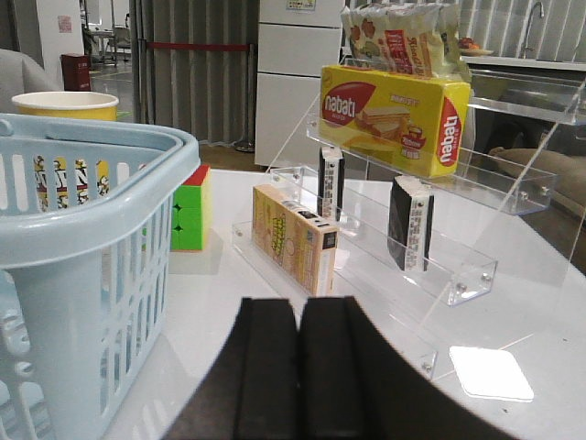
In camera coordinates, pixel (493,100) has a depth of 42.9 cm.
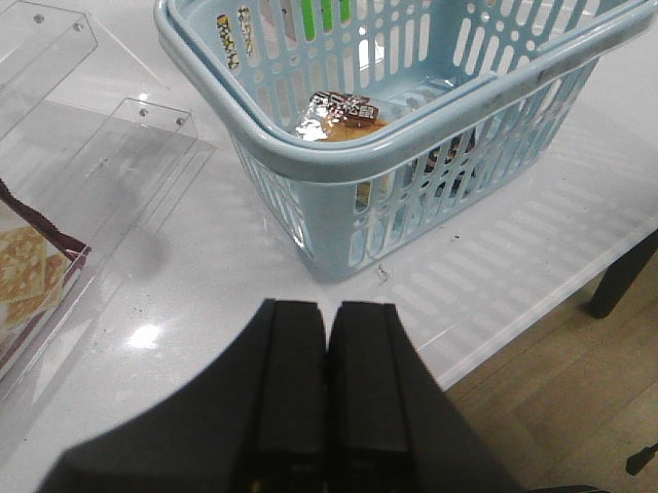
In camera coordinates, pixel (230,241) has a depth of 45.5 cm.
